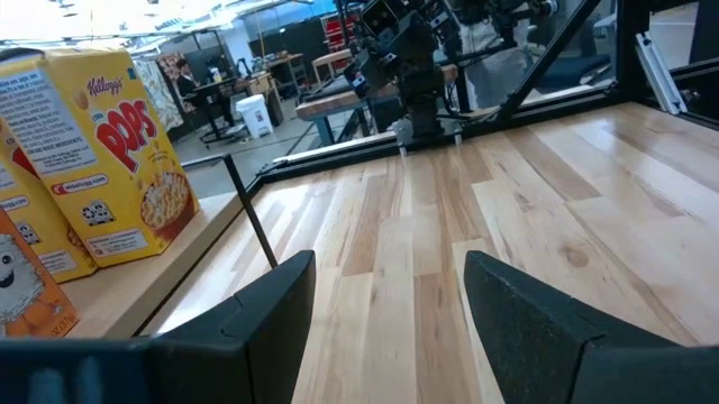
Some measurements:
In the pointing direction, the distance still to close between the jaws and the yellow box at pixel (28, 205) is 3.6 in.
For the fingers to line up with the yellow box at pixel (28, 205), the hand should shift 7.8 in left.
